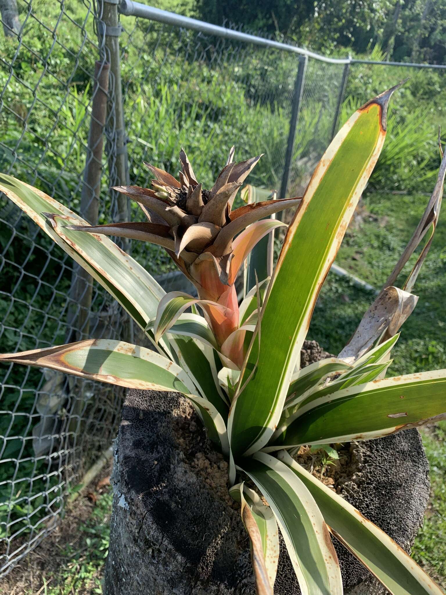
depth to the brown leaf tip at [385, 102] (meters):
0.502
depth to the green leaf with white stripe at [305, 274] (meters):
0.511
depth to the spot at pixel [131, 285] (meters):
0.645
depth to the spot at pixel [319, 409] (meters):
0.626
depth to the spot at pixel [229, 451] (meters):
0.644
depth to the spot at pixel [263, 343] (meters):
0.540
